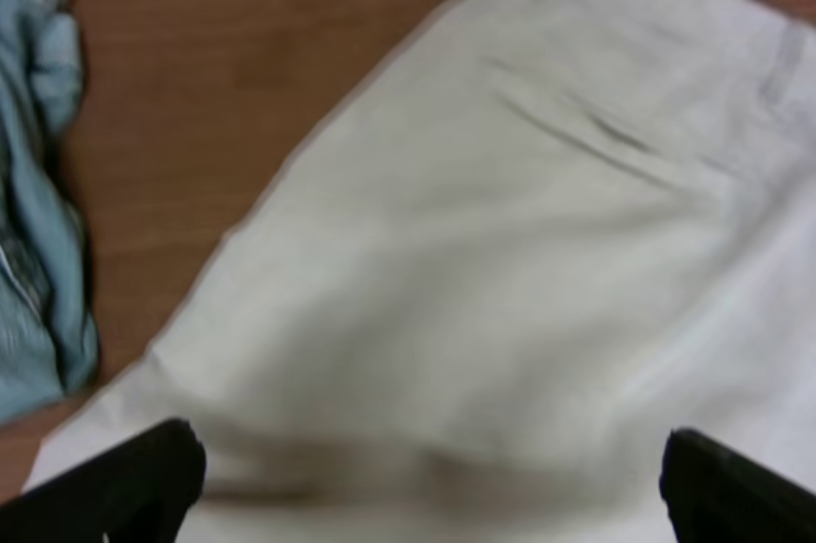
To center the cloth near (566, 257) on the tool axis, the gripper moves 70 mm to the right and 34 mm down.
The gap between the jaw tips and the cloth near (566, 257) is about 180 mm.
